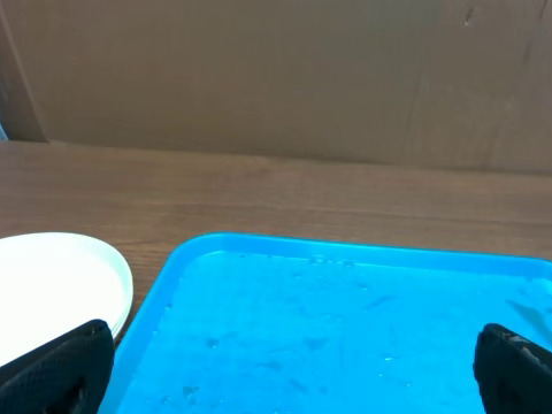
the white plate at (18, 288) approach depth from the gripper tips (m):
0.192
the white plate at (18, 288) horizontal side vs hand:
left
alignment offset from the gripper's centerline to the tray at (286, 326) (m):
left by 0.006, down by 0.150
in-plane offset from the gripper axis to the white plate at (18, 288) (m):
left by 0.245, down by 0.136
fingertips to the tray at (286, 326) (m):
0.221
